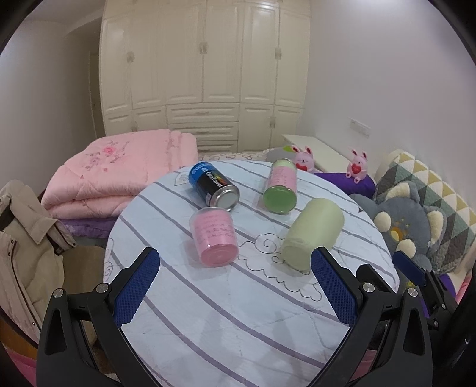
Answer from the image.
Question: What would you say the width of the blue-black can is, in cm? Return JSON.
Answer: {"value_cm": 6}

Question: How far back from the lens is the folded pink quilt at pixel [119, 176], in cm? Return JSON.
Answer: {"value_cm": 75}

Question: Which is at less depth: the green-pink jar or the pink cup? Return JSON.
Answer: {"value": "pink cup"}

